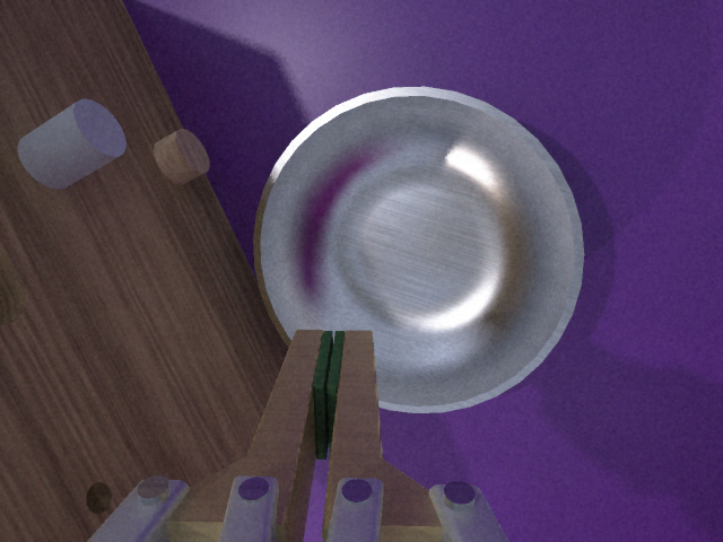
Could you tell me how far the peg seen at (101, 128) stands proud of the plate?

2 cm

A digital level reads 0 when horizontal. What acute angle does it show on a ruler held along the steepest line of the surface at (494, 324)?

40 degrees

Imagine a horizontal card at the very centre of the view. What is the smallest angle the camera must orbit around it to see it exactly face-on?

19 degrees

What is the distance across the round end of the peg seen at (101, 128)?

2 cm

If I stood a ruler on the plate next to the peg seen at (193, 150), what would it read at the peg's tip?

1 cm

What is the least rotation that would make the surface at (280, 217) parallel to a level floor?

63 degrees

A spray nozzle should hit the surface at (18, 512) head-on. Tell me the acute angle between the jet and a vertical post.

90 degrees

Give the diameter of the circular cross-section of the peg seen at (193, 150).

2 cm

